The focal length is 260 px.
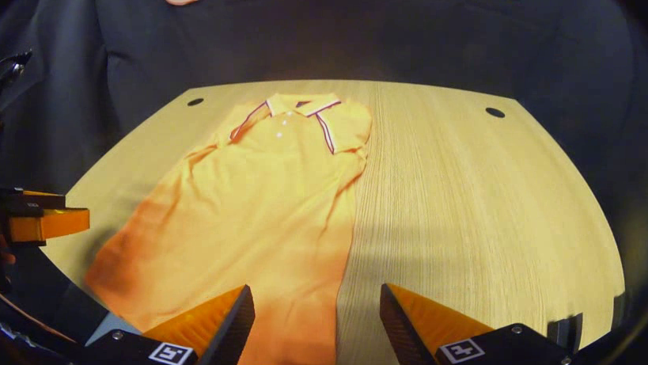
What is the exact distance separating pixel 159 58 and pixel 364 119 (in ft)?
2.39

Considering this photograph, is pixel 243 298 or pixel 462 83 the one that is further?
pixel 462 83

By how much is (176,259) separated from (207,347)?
0.21 m

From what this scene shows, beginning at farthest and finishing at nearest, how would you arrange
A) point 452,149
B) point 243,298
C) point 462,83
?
1. point 462,83
2. point 452,149
3. point 243,298

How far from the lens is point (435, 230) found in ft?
0.90

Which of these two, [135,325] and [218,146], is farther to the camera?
[218,146]

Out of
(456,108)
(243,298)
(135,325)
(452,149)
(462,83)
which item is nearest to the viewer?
(243,298)

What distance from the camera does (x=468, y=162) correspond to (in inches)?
14.37

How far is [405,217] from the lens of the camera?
0.29 meters

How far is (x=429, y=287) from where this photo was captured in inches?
8.59

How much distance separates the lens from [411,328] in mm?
91

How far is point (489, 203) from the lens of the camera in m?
0.29

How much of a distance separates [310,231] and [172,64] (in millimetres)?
814

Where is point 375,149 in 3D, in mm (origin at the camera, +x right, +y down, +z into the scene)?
(85, -62, 408)

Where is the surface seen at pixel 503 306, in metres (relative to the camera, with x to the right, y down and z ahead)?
(0.187, 0.143, 0.182)

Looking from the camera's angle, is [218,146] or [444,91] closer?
[218,146]

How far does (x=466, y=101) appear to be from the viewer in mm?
560

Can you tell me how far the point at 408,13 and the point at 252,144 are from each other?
52.0 cm

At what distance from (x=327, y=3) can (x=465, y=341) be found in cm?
71.0

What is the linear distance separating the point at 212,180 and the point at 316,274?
223 mm

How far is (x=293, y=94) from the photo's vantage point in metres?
0.62

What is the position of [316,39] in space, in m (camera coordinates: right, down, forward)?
(-0.014, -0.436, 0.584)

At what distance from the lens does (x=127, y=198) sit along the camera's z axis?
341 millimetres
